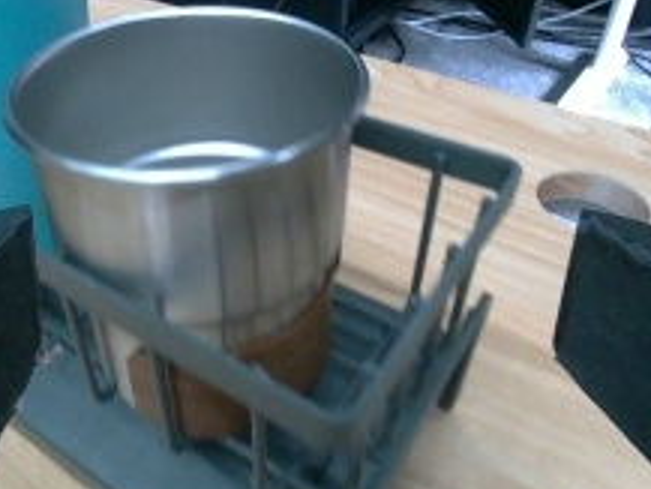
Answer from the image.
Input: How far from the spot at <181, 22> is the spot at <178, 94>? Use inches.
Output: It comes to 0.8 inches.
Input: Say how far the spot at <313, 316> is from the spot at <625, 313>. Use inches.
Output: The distance is about 3.2 inches.
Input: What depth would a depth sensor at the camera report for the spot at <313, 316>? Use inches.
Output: Roughly 6.2 inches.
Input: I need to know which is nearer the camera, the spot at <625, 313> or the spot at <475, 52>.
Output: The spot at <625, 313> is in front.
